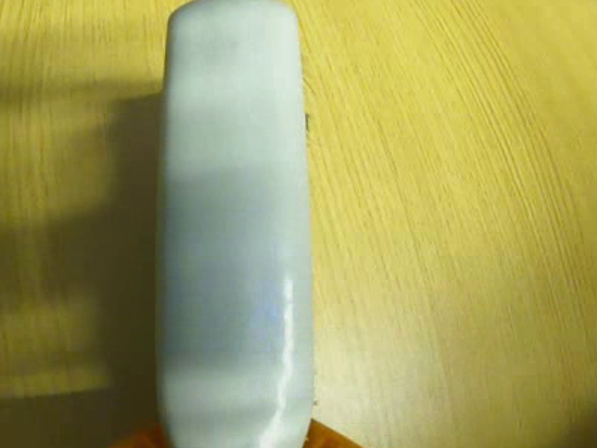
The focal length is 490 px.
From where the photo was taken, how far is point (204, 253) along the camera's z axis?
9.4 cm

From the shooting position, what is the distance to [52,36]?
0.177 m

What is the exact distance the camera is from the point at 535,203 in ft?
0.748

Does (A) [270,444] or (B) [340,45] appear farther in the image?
(B) [340,45]

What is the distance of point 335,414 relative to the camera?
0.179 m

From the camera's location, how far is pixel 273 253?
3.72 inches

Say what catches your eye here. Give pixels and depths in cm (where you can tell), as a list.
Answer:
- wooden desktop [465,154]
- small white broom [235,241]: 9.4 cm

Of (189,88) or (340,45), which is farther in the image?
(340,45)

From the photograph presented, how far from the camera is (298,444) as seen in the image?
0.092 m

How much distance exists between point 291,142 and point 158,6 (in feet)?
0.480

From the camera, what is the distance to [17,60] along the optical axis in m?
0.171

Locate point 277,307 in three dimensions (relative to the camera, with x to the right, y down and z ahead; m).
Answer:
(-0.004, 0.019, 0.092)

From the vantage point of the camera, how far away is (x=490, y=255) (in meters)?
0.213

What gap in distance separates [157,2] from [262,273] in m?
0.175

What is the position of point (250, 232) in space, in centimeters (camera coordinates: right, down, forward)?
(-0.9, 0.2, 9.5)

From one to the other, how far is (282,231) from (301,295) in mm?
15

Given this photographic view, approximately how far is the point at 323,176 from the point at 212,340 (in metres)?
0.121
